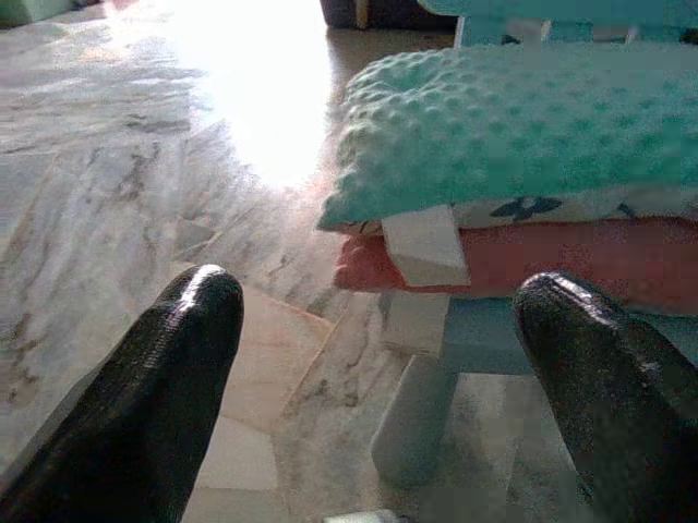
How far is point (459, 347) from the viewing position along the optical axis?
0.382m

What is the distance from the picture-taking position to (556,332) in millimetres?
88

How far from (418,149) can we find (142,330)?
0.269 m

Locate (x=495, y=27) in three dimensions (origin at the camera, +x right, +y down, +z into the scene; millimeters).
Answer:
(154, -257, 480)

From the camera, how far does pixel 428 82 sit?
1.247 ft

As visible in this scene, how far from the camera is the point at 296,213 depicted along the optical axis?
0.991m

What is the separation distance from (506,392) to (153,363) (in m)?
0.709

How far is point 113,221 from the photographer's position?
957 millimetres

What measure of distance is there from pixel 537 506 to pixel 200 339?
2.117 feet

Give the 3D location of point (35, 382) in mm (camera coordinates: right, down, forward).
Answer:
(-503, 189, 694)

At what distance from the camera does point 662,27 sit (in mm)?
474

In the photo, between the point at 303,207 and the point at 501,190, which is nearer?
the point at 501,190

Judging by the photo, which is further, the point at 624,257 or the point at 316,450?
the point at 316,450

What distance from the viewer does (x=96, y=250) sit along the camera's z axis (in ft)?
2.945

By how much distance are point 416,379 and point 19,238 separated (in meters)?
0.906

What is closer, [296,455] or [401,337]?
[401,337]

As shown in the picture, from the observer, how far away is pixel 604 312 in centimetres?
7.9

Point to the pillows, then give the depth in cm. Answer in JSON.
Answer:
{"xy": [524, 131], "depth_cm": 30.7}
